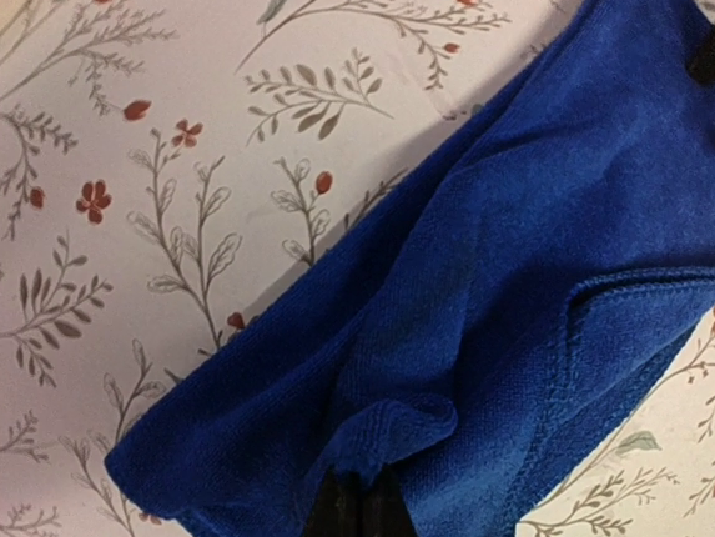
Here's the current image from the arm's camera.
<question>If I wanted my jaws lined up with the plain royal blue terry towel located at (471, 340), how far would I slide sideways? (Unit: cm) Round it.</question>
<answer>It's 4 centimetres to the right.</answer>
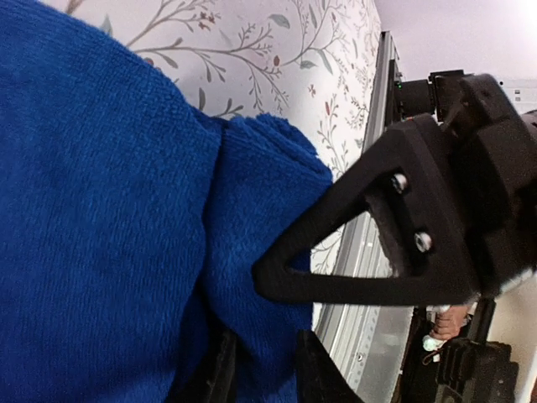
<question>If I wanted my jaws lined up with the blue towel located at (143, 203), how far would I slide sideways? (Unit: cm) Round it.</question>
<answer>It's 4 centimetres to the left.</answer>
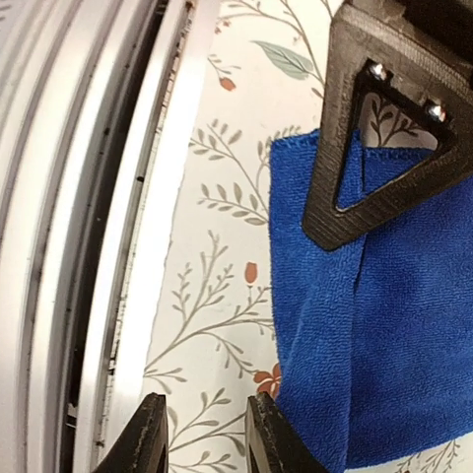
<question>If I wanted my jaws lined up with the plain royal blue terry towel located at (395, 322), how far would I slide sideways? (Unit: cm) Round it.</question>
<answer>It's 8 centimetres to the right.</answer>
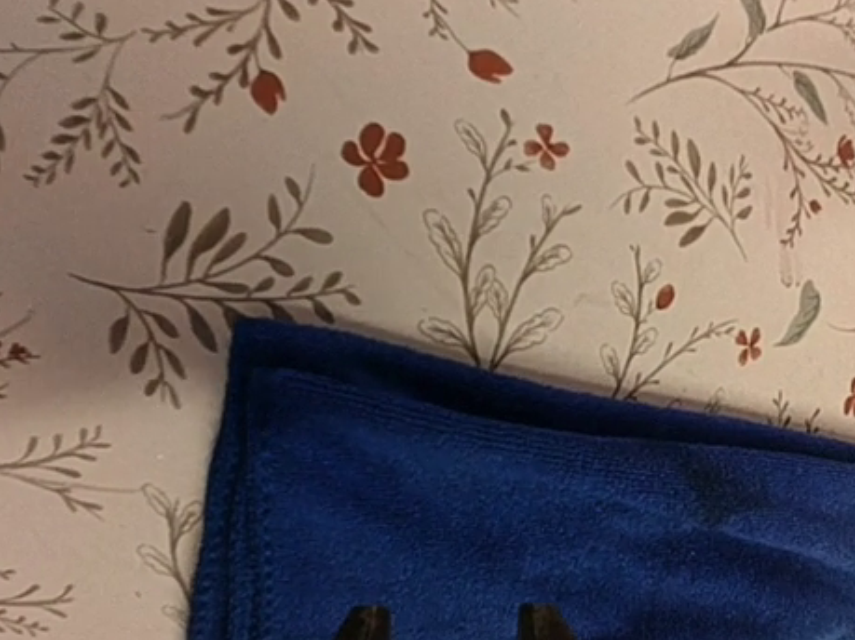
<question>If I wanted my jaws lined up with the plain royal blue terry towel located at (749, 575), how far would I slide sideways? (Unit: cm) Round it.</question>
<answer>It's 10 centimetres to the right.</answer>
